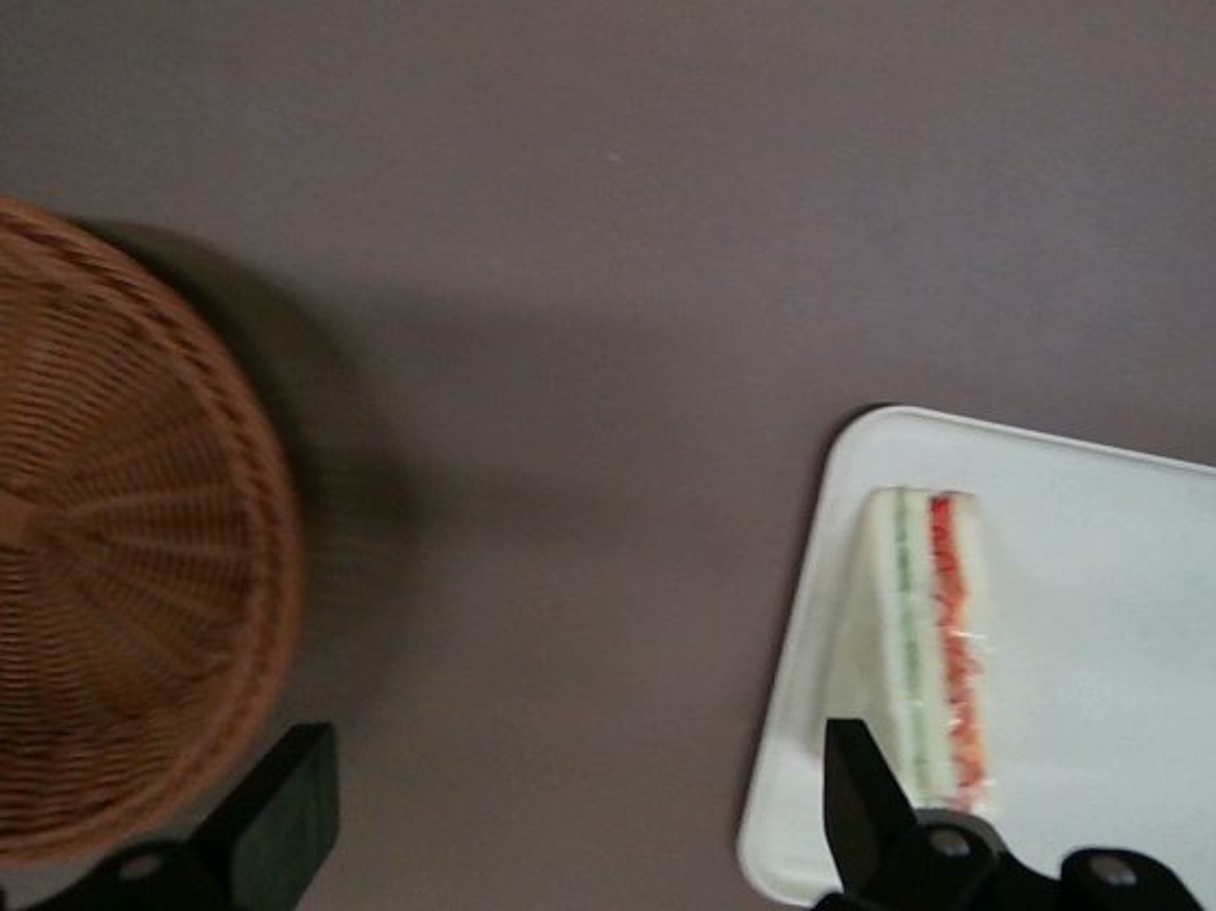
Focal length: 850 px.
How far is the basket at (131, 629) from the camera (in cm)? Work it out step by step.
Actual span ≈ 23.9 cm
Edges: (153, 277), (153, 825)
Apparent span = 825 - 277 = 548 px
Depth = focal length * actual span / apparent span = 850 * 23.9 / 548 = 37.1 cm
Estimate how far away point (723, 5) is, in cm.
37.5
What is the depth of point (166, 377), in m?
0.376
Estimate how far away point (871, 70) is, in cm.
38.0
